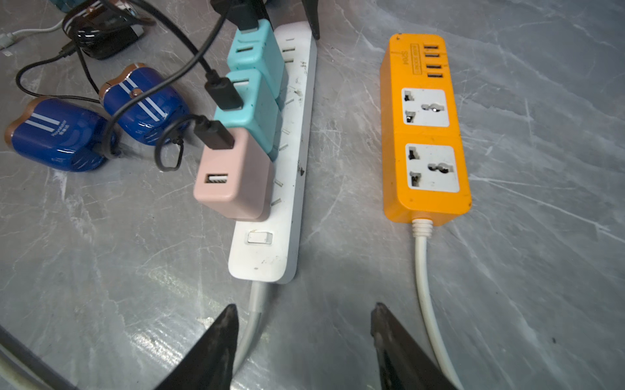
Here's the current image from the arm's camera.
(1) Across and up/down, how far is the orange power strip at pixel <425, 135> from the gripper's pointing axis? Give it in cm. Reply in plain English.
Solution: Aligning the claw with the orange power strip at pixel <425, 135> in the tool frame takes 8.8 cm to the right and 4.9 cm up.
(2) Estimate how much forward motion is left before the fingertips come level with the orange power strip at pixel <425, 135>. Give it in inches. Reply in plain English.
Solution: The forward offset of the orange power strip at pixel <425, 135> from the gripper's fingertips along the approach axis is 4.0 in.
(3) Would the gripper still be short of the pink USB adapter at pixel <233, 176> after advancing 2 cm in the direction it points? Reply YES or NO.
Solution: YES
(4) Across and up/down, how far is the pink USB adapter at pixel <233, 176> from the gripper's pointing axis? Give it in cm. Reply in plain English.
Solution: The in-plane displacement from the gripper axis to the pink USB adapter at pixel <233, 176> amounts to 3.8 cm to the left and 4.4 cm up.
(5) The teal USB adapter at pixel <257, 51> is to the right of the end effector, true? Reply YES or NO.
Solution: NO
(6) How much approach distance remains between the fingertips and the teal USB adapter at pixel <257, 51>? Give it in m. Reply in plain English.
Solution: Ignoring sideways offset, the teal USB adapter at pixel <257, 51> is ahead of the fingertips along the gripper's pointing direction by 0.105 m.
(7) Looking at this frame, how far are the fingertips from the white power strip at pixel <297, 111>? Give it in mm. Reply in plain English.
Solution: The straight-line distance between the gripper tips and the white power strip at pixel <297, 111> is 140 mm.
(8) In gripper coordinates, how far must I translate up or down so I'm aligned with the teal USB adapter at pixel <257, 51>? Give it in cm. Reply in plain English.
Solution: The gripper's vertical error to the teal USB adapter at pixel <257, 51>, expressed in its own frame, is 10.0 cm up.
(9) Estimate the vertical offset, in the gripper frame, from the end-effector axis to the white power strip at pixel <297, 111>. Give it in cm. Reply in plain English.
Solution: In the gripper's frame, the vertical correction needed to align with the white power strip at pixel <297, 111> is 6.2 cm up.
